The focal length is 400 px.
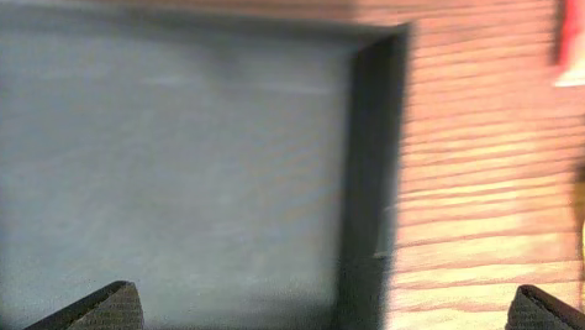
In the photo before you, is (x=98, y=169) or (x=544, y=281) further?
(x=544, y=281)

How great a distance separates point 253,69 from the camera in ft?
0.661

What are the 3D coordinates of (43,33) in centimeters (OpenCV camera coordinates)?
(-11.4, -6.0, 19.2)

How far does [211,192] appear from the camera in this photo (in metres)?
0.209

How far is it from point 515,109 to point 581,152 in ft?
0.171

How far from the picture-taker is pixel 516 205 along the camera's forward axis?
0.224 meters

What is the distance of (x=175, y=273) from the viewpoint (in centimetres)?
21.5

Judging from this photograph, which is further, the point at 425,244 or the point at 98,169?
the point at 425,244

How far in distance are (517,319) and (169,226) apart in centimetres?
16.7

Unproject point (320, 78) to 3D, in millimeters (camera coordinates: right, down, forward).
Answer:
(14, -44, 204)

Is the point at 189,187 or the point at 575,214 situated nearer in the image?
the point at 189,187

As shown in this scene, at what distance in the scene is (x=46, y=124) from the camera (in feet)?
0.650

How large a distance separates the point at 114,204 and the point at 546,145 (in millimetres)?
237

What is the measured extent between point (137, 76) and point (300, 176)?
3.68 inches

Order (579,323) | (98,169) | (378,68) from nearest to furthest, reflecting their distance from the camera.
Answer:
(579,323), (378,68), (98,169)

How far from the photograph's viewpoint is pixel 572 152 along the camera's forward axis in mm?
222

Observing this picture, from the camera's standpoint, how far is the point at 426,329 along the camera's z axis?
23.2 centimetres

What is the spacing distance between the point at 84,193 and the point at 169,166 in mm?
43

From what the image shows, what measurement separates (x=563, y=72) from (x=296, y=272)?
18.7 centimetres

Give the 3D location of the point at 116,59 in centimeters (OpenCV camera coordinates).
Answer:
(-8.3, -5.0, 19.6)

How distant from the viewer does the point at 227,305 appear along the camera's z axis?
0.219m

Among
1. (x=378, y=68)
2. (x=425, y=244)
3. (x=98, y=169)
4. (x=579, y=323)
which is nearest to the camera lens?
(x=579, y=323)

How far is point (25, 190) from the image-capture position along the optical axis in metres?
0.202
